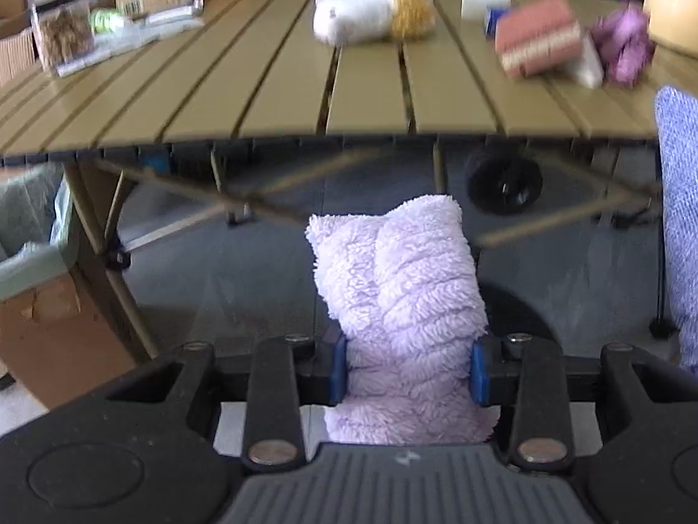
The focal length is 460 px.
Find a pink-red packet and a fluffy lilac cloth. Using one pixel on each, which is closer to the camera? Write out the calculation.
Pink-red packet: at (537, 36), depth ≈ 34.2 cm
Fluffy lilac cloth: at (407, 286), depth ≈ 11.7 cm
Compare the depths: 11.7 < 34.2
Closer to the camera: fluffy lilac cloth
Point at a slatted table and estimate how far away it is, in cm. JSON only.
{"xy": [265, 88], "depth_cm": 34.8}
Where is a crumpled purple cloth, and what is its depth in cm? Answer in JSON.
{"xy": [623, 42], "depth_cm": 35.0}
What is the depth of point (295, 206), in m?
1.019
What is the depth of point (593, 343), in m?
0.733
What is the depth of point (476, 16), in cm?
51.1
